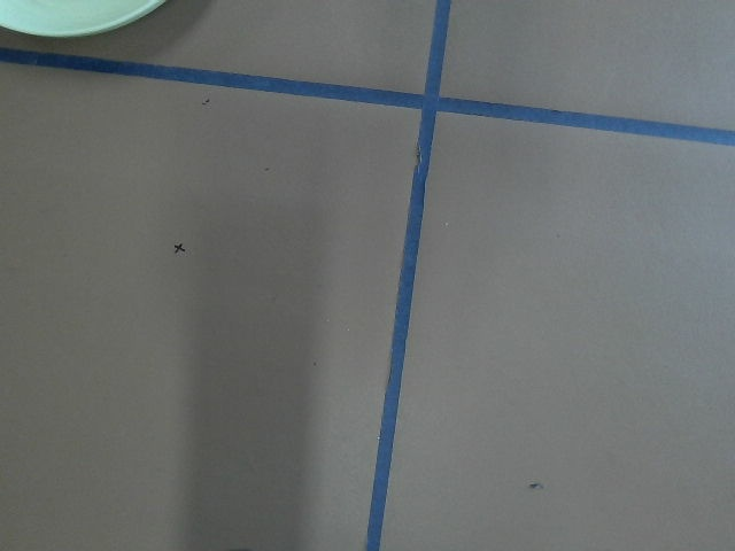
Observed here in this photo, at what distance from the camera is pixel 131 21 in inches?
13.54

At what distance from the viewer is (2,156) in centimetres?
38.5

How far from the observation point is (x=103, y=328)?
0.385 m

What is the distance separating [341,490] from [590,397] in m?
0.189

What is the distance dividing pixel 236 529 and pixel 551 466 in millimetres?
232

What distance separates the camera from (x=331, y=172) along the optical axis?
378 mm

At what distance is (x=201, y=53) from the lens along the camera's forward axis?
0.378m

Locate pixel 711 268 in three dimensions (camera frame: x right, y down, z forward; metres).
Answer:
(0.240, -0.004, 0.371)

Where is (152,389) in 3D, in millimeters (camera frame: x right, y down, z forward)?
(-157, 84, 385)

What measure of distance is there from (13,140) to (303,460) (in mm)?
314

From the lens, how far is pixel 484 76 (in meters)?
0.373

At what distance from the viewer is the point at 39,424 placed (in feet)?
1.272

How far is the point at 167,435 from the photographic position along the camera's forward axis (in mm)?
385

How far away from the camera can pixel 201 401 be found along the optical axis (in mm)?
384

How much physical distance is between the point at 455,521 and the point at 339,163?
0.883ft

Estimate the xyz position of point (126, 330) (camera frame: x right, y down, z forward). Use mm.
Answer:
(-175, 41, 385)

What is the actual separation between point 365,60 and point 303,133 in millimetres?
68

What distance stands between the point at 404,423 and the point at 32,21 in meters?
0.380
